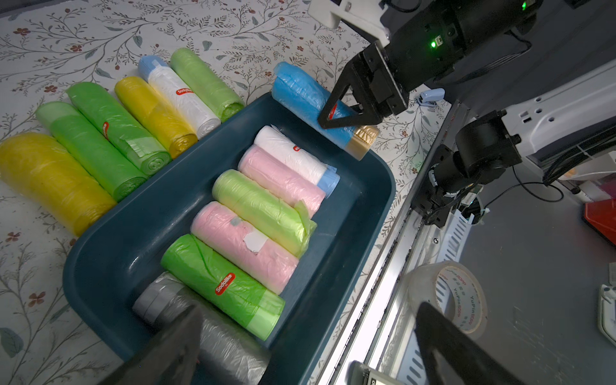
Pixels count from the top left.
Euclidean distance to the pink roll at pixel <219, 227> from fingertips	7.4 inches
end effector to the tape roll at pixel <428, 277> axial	6.5 inches
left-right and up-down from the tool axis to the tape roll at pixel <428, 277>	right: 7.0 inches, then down: 6.2 inches
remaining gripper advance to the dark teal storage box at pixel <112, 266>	4.4 inches
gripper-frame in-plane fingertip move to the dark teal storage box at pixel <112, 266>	left: 8.4 inches, then down: 3.4 inches
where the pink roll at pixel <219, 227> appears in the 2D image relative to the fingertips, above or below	above
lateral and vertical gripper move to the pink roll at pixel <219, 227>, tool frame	left: 4.0 inches, then down: 2.4 inches
